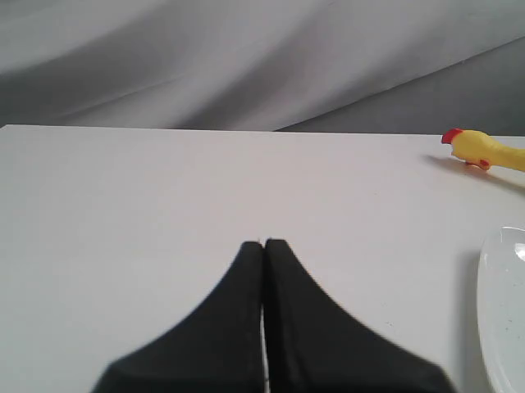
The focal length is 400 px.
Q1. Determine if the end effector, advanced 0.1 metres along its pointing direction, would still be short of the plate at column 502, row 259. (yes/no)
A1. yes

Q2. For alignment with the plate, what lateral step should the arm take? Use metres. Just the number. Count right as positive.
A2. +0.222

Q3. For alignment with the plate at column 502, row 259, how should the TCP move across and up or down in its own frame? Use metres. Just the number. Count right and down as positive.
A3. (+0.222, +0.131)

